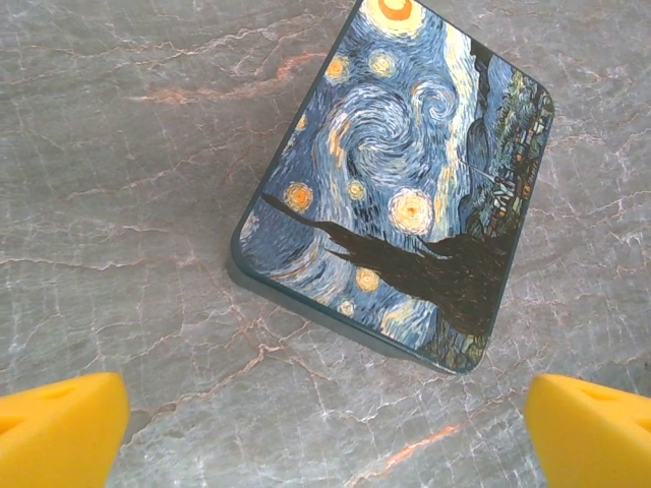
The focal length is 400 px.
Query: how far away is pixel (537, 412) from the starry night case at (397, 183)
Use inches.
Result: 4.8 inches
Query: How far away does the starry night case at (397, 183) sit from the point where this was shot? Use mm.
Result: 189 millimeters
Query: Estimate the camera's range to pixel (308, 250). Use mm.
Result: 172 millimeters
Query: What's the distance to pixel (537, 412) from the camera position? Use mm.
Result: 90 millimeters
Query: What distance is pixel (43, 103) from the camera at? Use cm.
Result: 22.3 centimeters
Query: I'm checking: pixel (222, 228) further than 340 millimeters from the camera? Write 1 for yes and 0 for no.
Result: 0
